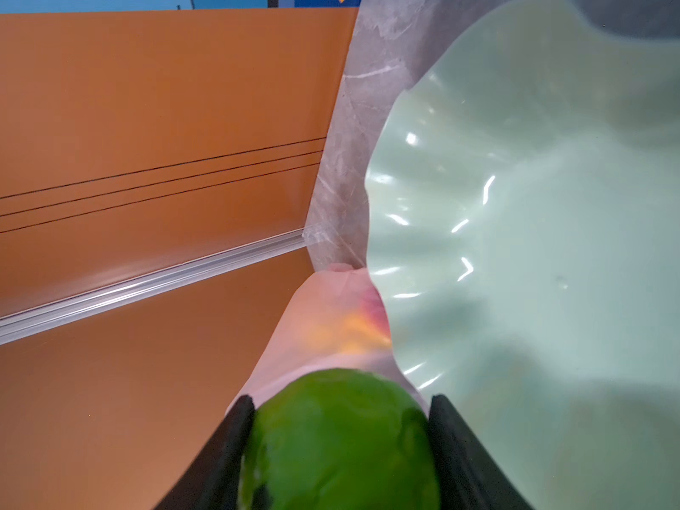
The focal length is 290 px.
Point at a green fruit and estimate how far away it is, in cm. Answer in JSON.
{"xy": [339, 449], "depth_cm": 6.6}
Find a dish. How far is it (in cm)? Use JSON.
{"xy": [568, 172], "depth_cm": 13.5}
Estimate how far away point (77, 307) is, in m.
0.672
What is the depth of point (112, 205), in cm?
43.8
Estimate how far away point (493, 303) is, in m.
0.202
